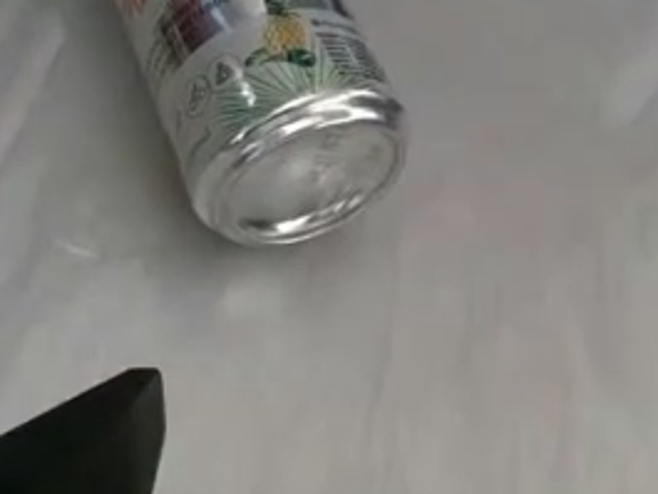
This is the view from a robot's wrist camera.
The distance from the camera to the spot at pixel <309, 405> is 20.2 cm.
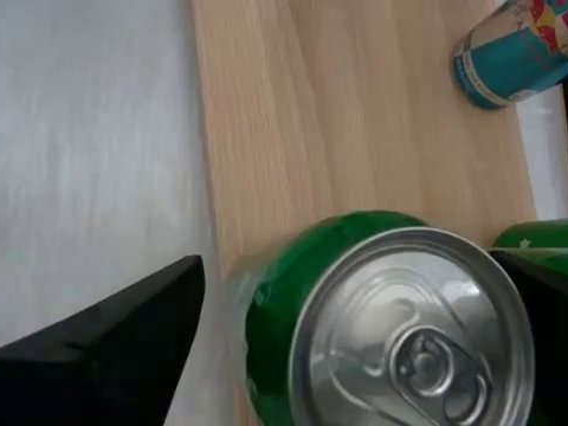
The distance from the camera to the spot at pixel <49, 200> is 21.7 cm.
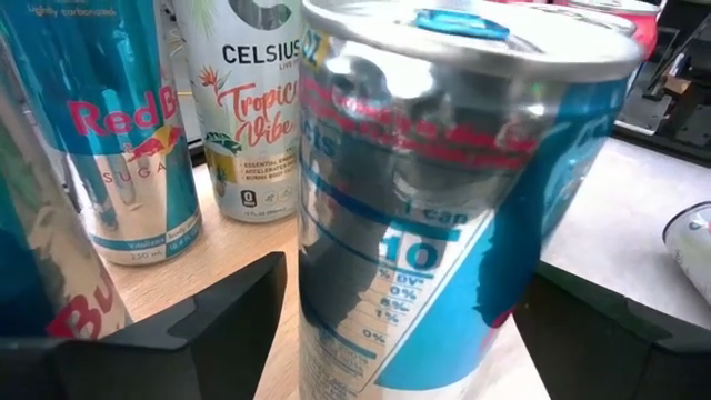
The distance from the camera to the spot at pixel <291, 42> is 15.9 cm.
